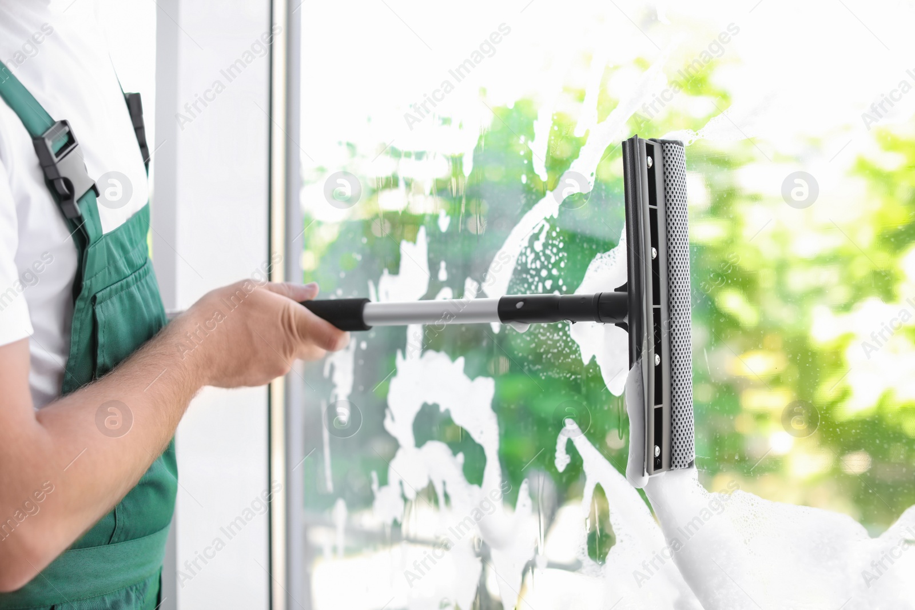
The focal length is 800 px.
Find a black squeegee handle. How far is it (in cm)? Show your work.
Location: (475, 311)
Edges: (305, 306), (626, 306)
Span in the image = 626 - 305 = 321 px
Real span ≈ 24.3 cm
Depth = focal length × real span / span in the image = 800 × 24.3 / 321 = 60.6 cm
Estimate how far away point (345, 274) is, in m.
0.928
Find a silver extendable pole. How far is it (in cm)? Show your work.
Location: (432, 312)
Edges: (362, 314), (498, 310)
Span in the image = √((498 - 362)² + (314 - 310)²) = 136 px
Real span ≈ 10.7 cm
Depth = focal length × real span / span in the image = 800 × 10.7 / 136 = 62.9 cm
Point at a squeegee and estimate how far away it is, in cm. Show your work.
Location: (617, 306)
Edges: (302, 303), (689, 298)
Span in the image = √((689 - 302)² + (303 - 298)²) = 387 px
Real span ≈ 26.3 cm
Depth = focal length × real span / span in the image = 800 × 26.3 / 387 = 54.4 cm
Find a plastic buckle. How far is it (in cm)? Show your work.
Location: (64, 166)
Edges: (51, 125), (80, 216)
Span in the image = √((80 - 51)² + (216 - 125)²) = 96 px
Real span ≈ 5.7 cm
Depth = focal length × real span / span in the image = 800 × 5.7 / 96 = 47.5 cm
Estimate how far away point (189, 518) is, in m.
0.852
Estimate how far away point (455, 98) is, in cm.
83.6
